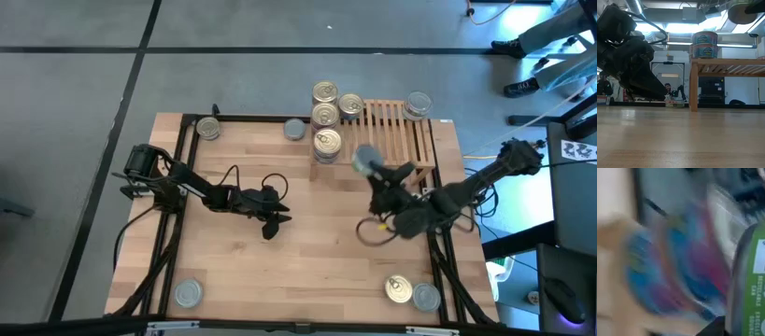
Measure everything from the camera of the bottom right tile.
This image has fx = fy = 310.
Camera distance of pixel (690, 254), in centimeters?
25.7 cm
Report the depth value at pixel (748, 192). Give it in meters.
3.480 m
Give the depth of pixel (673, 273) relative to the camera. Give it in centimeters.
26.2 cm
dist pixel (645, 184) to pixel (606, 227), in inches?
16.9 in
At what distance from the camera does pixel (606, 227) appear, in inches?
11.3 in
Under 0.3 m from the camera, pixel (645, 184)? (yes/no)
no
